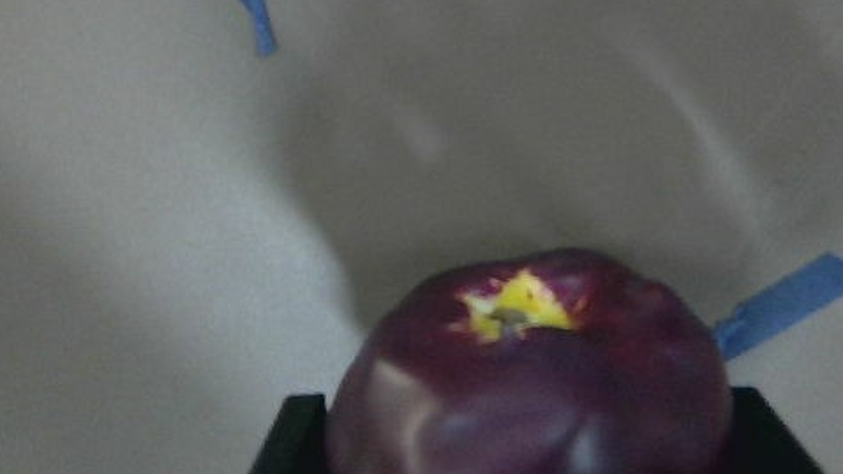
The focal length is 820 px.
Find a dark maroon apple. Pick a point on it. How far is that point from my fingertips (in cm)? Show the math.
Where the fingertips would meet: pixel (518, 431), depth ≈ 16.0 cm
Dark maroon apple: pixel (537, 404), depth ≈ 11.9 cm
Ahead = object depth − fingertip depth = 11.9 − 16.0 = -4.1 cm
Right of the fingertips ≈ 0.0 cm
Down from the fingertips ≈ -1.9 cm
Distance = √(ahead² + right² + down²) = √((-4.1)² + 0.0² + (-1.9)²) = 4.5 cm
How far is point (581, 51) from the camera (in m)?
0.15
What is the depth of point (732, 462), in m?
0.13
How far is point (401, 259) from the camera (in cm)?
16.2
